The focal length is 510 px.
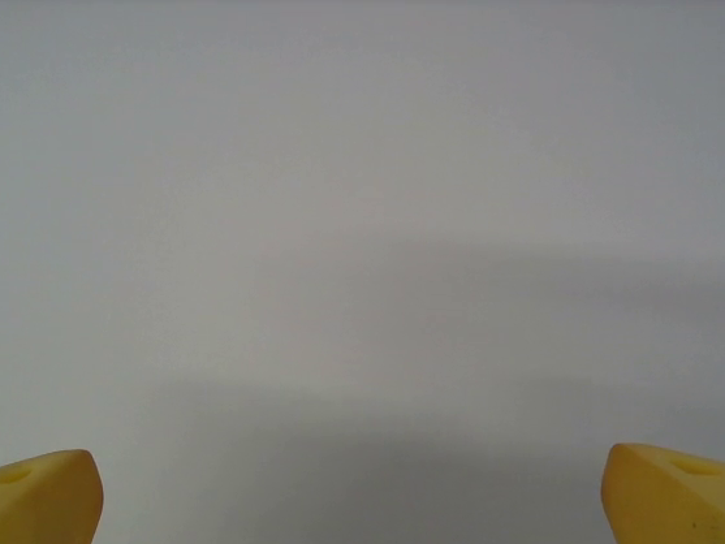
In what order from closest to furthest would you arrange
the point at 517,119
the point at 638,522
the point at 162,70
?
the point at 638,522 < the point at 517,119 < the point at 162,70

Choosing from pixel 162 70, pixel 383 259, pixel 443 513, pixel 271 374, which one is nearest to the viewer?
pixel 443 513

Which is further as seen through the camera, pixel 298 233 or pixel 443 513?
pixel 298 233

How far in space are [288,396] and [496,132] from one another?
181mm

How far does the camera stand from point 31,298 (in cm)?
20.7

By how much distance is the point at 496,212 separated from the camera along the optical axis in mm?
231

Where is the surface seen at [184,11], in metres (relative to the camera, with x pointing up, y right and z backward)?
(0.205, -0.140, -0.395)

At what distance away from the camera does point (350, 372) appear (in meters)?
0.18

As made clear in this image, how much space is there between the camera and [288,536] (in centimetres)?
14.4

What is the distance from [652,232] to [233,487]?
0.640 feet

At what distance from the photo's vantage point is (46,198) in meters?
0.25

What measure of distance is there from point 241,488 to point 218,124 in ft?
0.68

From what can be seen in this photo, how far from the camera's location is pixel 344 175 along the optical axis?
0.25 meters

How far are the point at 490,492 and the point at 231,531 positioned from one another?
0.254ft

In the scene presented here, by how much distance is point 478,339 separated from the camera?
0.19 meters

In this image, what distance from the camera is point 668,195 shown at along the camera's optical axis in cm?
23.5

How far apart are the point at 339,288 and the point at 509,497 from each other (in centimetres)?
9.7

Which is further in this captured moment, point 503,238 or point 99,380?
point 503,238

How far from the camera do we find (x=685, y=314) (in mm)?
192

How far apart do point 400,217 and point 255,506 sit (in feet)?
0.44

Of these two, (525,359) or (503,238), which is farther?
(503,238)

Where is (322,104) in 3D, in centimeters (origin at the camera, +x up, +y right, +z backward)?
(9.7, -2.4, -29.7)

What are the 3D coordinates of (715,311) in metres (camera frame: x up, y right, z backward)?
(-0.015, 0.131, -0.192)
